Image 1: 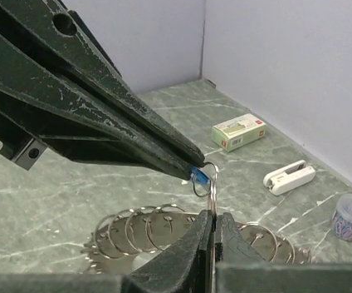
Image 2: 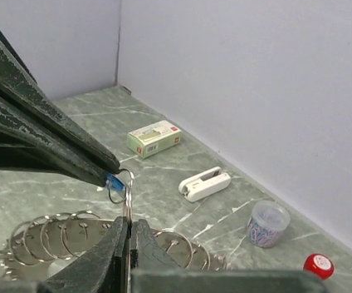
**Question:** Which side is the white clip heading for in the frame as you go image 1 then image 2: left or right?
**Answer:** left

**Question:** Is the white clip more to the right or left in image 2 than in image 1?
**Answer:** left

